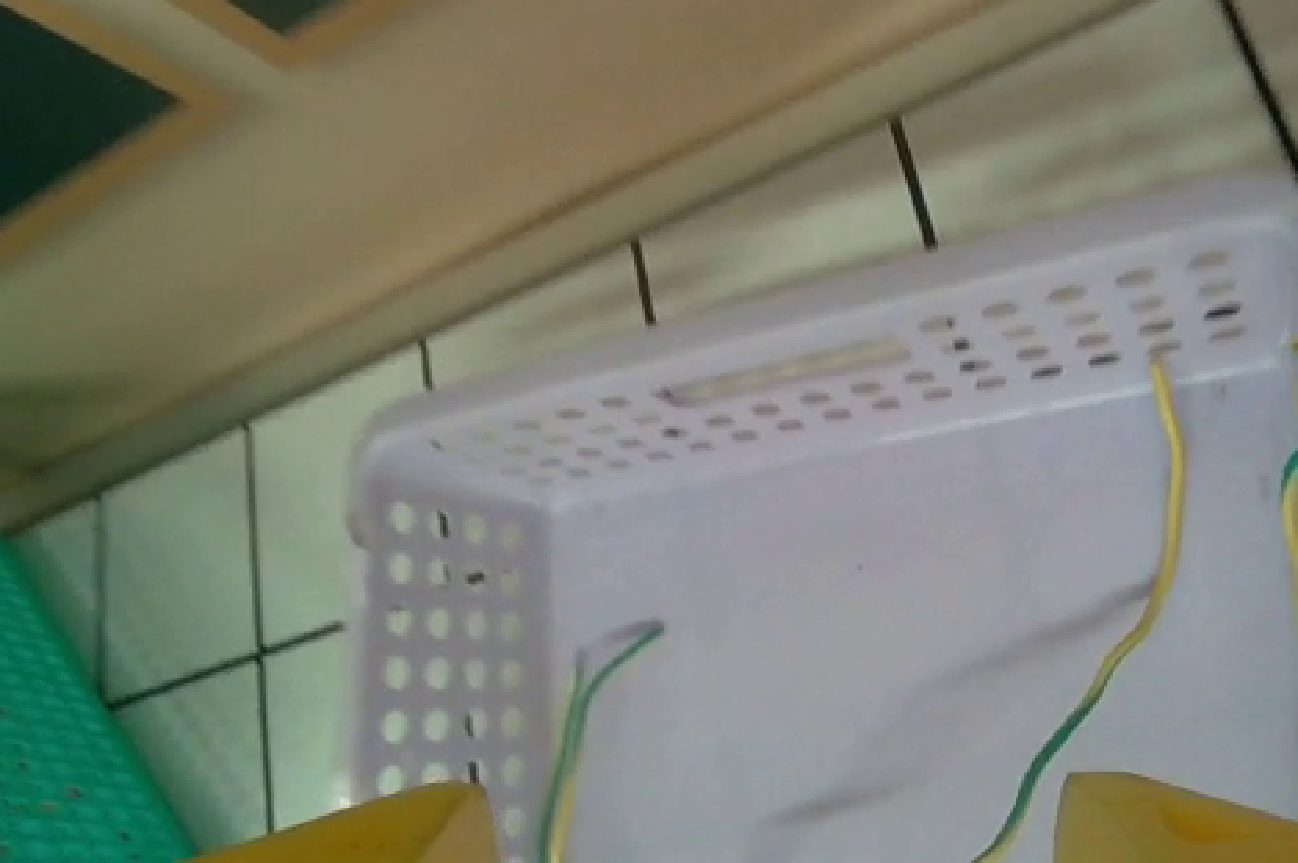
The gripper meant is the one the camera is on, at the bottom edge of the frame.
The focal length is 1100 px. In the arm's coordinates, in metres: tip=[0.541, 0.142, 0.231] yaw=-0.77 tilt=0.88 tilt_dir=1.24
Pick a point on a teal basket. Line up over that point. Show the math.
Teal basket: pixel (9, 795)
Where the gripper would land: (1157, 792)
Error right in the image ≈ -0.356 m
Error up in the image ≈ 0.003 m
Image right, in the arm's axes = (cos(yaw), sin(yaw)) = (cos(-0.77), sin(-0.77)) = (0.718, -0.696)
Image up, in the arm's axes = (-sin(yaw), cos(yaw)) = (0.696, 0.718)
Move = error right × image right + error up × image up = -0.356 × (0.718, -0.696) + 0.003 × (0.696, 0.718) = (-0.254, 0.250) m
Goal = tip + move = (0.541, 0.142) + (-0.254, 0.250) = (0.287, 0.392) m
Length of the move = √((-0.254)² + 0.250²) = 0.356 m
Lined up before the move (within 0.02 m)? 0.356 ≥ 0.02, so no
